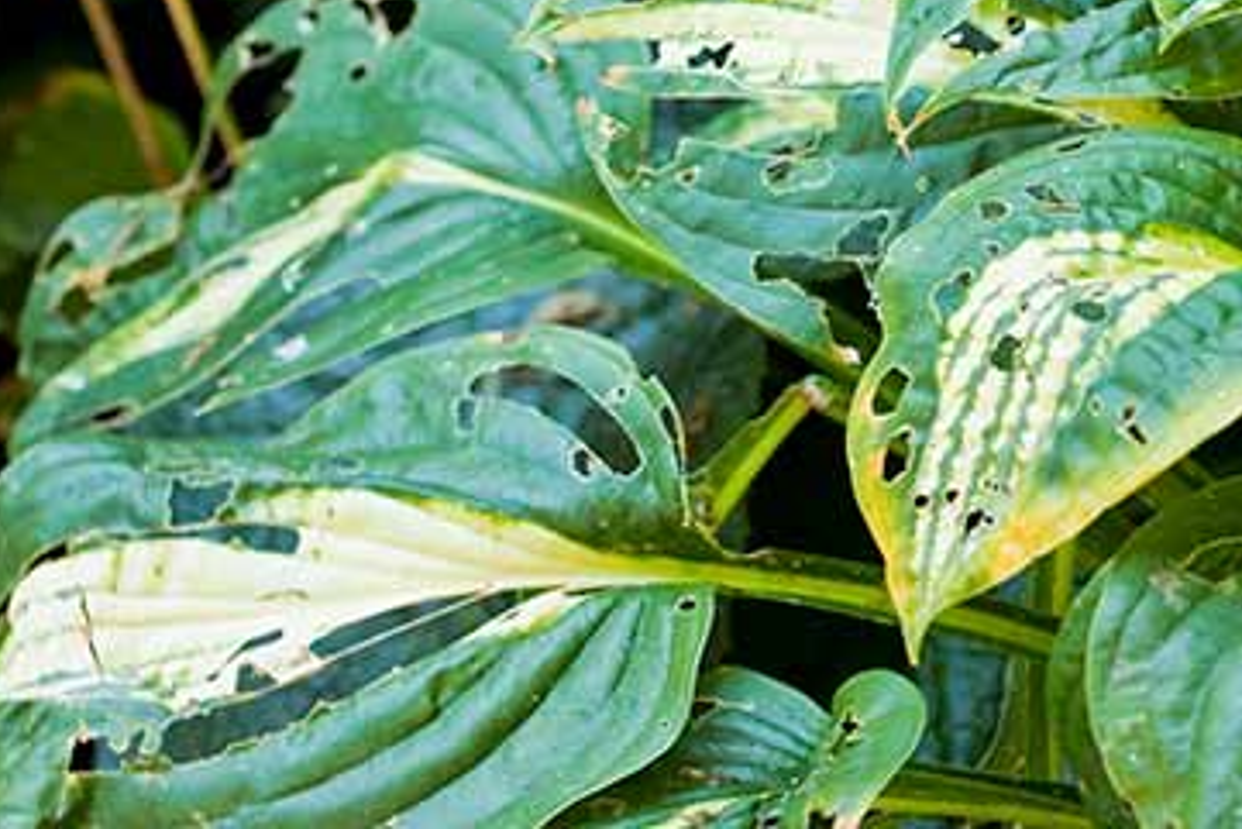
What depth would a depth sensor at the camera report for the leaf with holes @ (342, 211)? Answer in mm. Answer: about 801 millimeters
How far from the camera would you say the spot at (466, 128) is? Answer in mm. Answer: about 832 millimeters
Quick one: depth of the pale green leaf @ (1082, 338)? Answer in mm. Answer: about 649 millimeters
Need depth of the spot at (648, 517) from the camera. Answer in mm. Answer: about 706 millimeters
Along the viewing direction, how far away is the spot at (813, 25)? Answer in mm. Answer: about 732 millimeters
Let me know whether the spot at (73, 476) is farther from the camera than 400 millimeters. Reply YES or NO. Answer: YES
